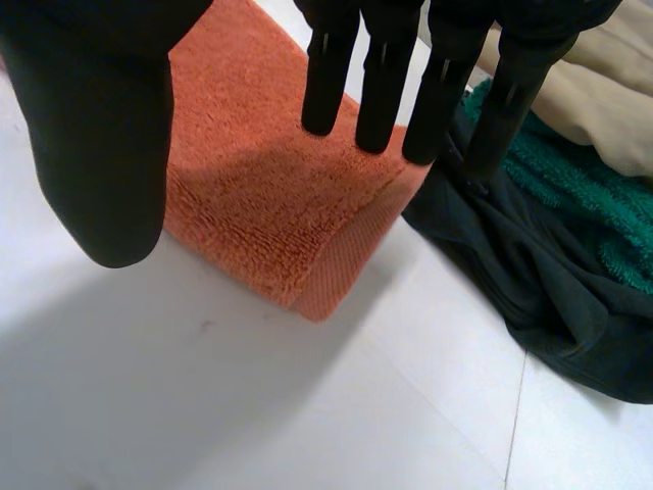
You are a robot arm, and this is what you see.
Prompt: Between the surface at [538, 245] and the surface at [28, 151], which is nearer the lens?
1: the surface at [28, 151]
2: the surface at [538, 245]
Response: 1: the surface at [28, 151]

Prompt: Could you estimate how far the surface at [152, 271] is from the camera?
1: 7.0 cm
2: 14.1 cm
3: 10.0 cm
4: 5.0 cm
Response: 2: 14.1 cm

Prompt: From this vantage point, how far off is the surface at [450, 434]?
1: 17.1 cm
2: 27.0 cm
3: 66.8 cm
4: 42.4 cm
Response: 1: 17.1 cm

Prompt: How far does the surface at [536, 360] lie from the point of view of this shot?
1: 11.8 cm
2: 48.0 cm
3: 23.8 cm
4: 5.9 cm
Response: 3: 23.8 cm

